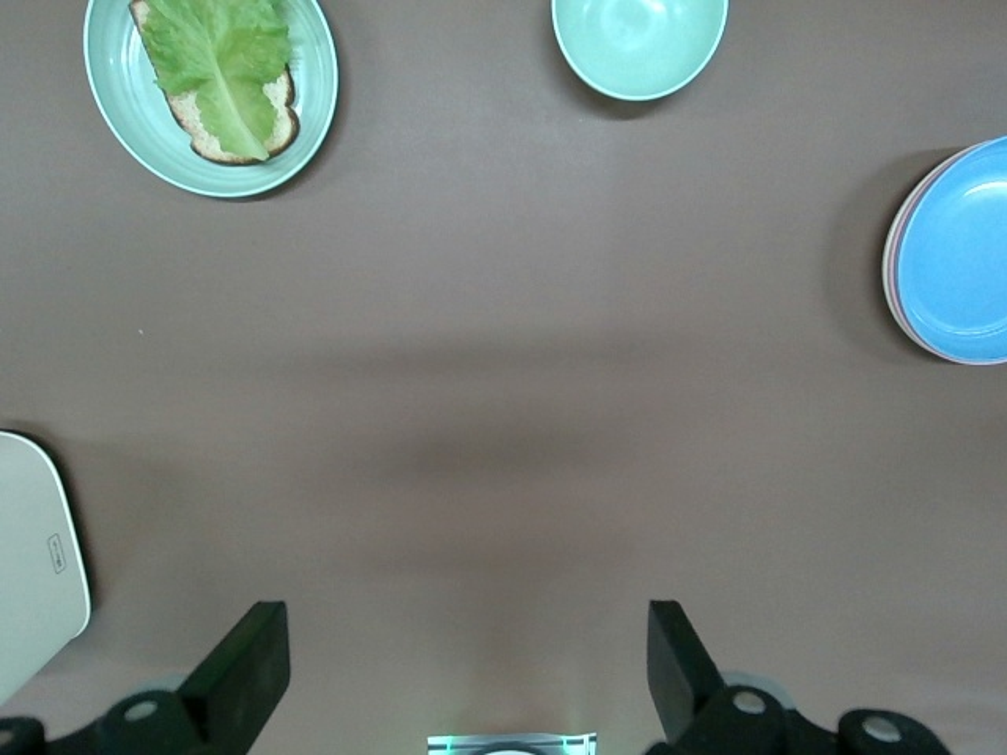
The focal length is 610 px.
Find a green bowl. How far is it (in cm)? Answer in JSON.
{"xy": [634, 47], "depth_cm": 50.2}
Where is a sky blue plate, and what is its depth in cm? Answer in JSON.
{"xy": [120, 74], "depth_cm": 50.1}
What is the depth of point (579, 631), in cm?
66.3
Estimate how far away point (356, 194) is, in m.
0.539
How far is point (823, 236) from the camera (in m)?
0.559
